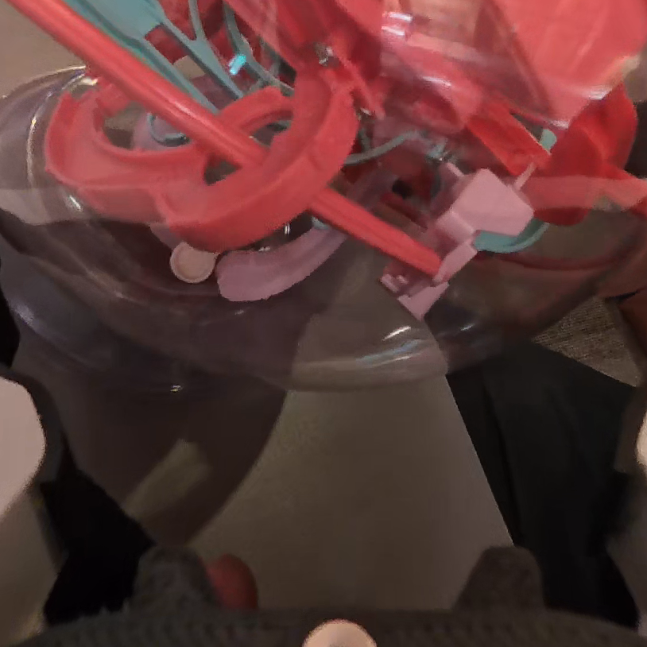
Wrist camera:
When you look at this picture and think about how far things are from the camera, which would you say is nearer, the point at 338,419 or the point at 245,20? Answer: The point at 245,20
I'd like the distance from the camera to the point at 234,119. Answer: 8.1 cm
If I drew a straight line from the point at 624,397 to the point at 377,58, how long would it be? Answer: 45.6 cm
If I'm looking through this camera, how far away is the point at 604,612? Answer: 26.5 cm
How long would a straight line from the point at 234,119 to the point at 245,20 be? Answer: 1.3 cm
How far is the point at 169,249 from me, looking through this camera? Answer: 9.6 cm
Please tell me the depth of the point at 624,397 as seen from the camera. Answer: 46.7 cm
